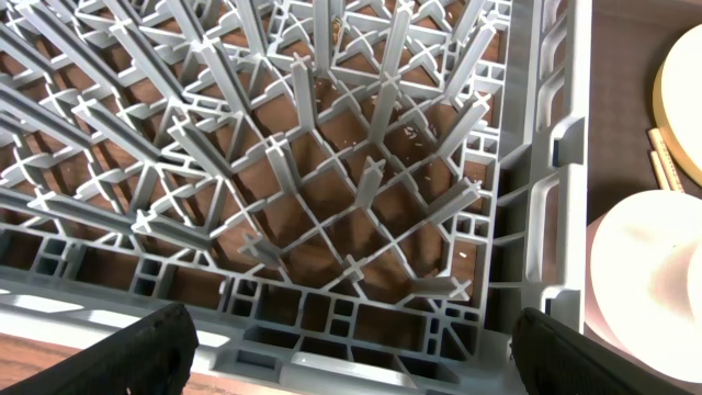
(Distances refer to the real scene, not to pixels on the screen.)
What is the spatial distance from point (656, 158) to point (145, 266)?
407mm

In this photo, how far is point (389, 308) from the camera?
24.6cm

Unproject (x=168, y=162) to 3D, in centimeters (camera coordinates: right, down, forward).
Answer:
(-14.0, -2.6, 26.7)

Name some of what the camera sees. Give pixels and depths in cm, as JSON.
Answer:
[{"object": "pink bowl", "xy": [647, 273], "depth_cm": 20.4}]

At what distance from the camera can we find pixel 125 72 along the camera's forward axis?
0.280 meters

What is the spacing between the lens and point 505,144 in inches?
10.65

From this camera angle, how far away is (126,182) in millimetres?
266

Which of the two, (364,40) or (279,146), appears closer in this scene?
(279,146)

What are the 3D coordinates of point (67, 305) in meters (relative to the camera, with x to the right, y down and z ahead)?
(-0.151, 0.057, 0.186)

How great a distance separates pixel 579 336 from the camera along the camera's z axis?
7.6cm

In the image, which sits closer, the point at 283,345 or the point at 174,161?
the point at 283,345

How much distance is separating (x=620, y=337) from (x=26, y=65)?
44.6cm

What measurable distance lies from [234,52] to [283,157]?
0.153 metres

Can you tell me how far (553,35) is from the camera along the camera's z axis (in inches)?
9.69

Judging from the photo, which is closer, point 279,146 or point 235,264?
point 279,146

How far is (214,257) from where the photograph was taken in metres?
0.254

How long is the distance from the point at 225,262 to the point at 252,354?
96 millimetres

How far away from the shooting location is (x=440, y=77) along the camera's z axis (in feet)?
0.968
